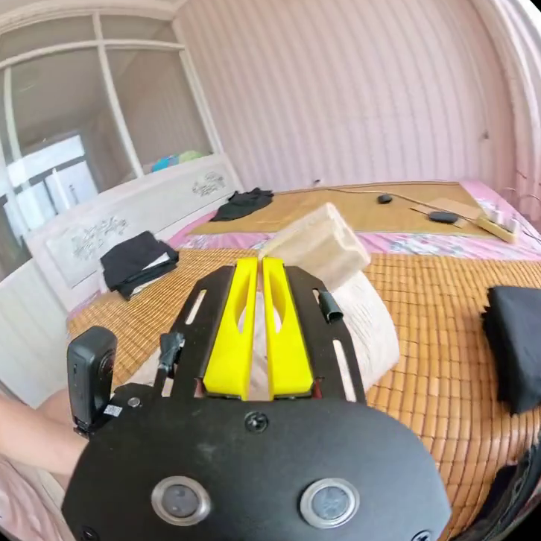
The spot at pixel (x=168, y=137) is at a depth of 1.78 meters.
The range from the camera to the mat at pixel (x=435, y=311) is 0.40 meters.
Subtracting the depth of the spot at pixel (x=86, y=215) from that of the spot at pixel (x=197, y=201) gives 0.65 meters.
distance from the spot at pixel (x=86, y=215) to the mat at pixel (x=435, y=311) is roughly 1.63 meters
Looking at the spot at pixel (x=200, y=203) and the spot at pixel (x=265, y=421), the camera sits closer to the spot at pixel (x=265, y=421).
Along the camera's viewing axis, the spot at pixel (x=142, y=241) is 0.84 meters out.
The range from the camera to the spot at pixel (x=354, y=425) is 0.05 meters.
